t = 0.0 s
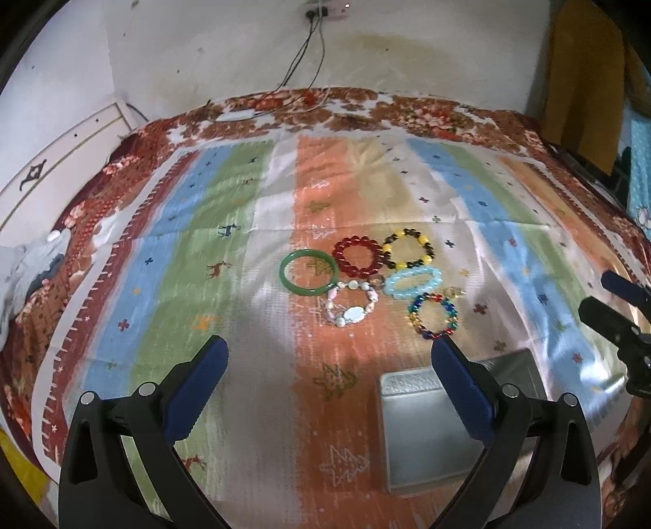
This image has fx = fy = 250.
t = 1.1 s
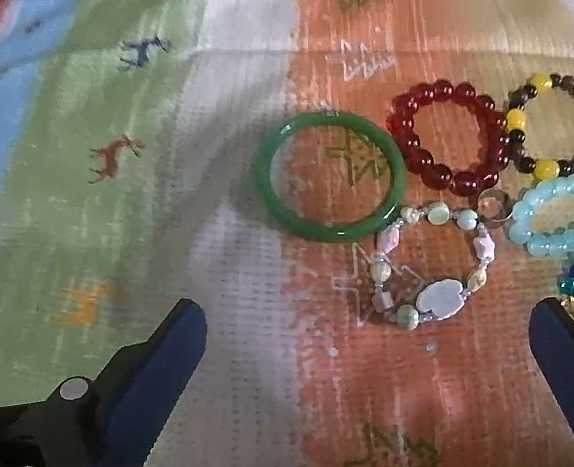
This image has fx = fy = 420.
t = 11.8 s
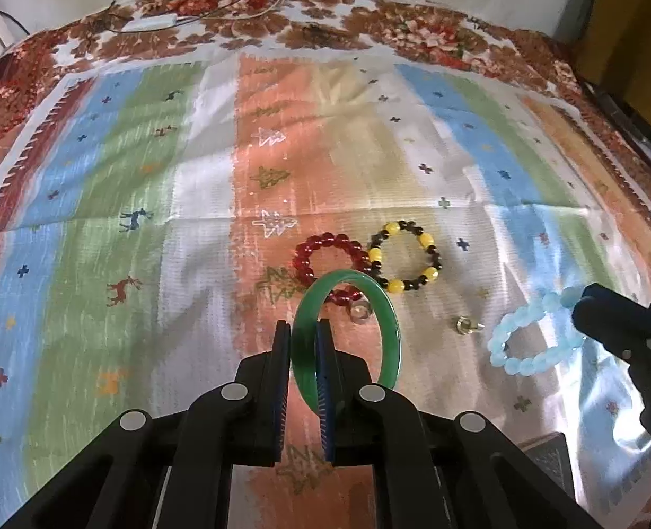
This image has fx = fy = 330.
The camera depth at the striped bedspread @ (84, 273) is 9.4 inches.
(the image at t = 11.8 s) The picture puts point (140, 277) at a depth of 9.8 inches.
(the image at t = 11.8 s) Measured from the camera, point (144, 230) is 10.8 inches away.
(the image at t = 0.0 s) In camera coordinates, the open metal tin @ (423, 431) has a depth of 7.0 inches.
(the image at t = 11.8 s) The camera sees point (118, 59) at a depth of 18.7 inches.
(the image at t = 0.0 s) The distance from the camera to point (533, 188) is 20.7 inches.
